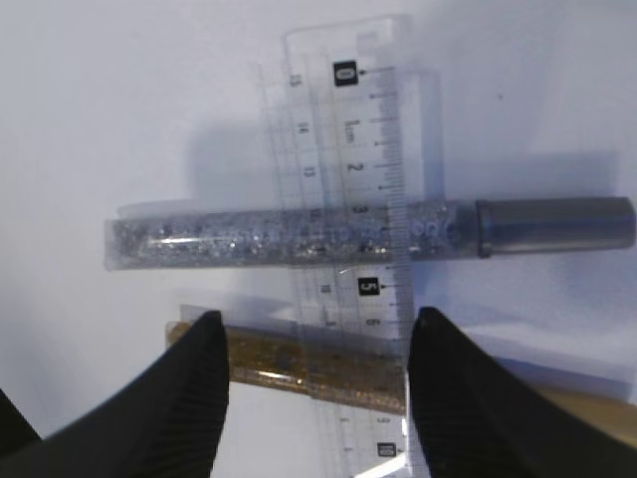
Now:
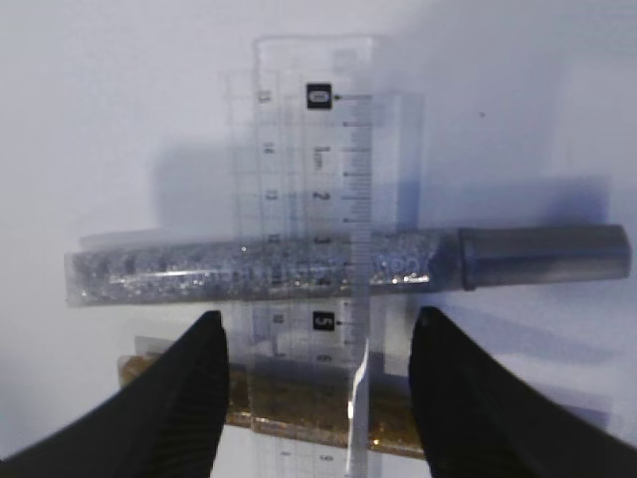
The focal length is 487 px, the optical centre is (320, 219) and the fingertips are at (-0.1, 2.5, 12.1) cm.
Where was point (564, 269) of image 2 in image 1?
[573, 239]
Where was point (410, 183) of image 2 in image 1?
[434, 157]
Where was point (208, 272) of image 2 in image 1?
[241, 235]
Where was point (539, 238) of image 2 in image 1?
[551, 208]
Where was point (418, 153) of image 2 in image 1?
[439, 129]
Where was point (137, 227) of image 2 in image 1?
[174, 197]
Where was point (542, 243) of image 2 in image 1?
[554, 213]
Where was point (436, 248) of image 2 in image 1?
[454, 215]
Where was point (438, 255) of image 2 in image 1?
[456, 222]
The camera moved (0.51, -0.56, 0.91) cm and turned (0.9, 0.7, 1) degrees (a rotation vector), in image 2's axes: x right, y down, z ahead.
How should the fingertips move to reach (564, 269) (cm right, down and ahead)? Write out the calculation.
Same point in image 1: (573, 239)
Lens distortion: small
With the camera's turn undone = (573, 239) rotated by (-0.9, -0.7, -1) degrees = (566, 242)
Parallax in y = 242 - 269 = -27 px
Pixels from centre = 242 - 219 = 23 px
Depth = (focal length · move down - pixels from centre · move ahead) / parallax = (487 · (-0.56) - 23 · 0.91) / (-27) = (-272.72 - 20.93) / (-27) = -293.65 / (-27) = 10.9 cm
Right of the camera = (x - centre x) · depth / focal length = (564 - 320) · 10.9 / 487 = 5.5 cm
Down from the camera = (y - centre y) · depth / focal length = (269 - 219) · 10.9 / 487 = 1.1 cm
Offset = (right, down, depth) - fingertips = (5.5, 1.1, 10.9) - (-0.1, 2.5, 12.1) = (5.6, -1.4, -1.2) cm
If I closed now, would that point be between the fingertips? no
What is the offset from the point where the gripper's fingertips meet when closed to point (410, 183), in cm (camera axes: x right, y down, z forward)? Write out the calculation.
Same point in image 1: (434, 157)
Lens distortion: small
With the camera's turn undone = (434, 157) rotated by (-0.9, -0.7, -1) degrees = (427, 163)
Parallax in y = 163 - 183 = -20 px
Pixels from centre = 163 - 219 = -56 px
Depth = (focal length · move down - pixels from centre · move ahead) / parallax = (487 · (-0.56) - (-56) · 0.91) / (-20) = (-272.72 - (-50.96)) / (-20) = -221.76 / (-20) = 11.1 cm
Right of the camera = (x - centre x) · depth / focal length = (410 - 320) · 11.1 / 487 = 2.1 cm
Down from the camera = (y - centre y) · depth / focal length = (183 - 219) · 11.1 / 487 = -0.8 cm
Offset = (right, down, depth) - fingertips = (2.1, -0.8, 11.1) - (-0.1, 2.5, 12.1) = (2.2, -3.3, -1.0) cm
If I closed now, would that point be between the fingertips? no
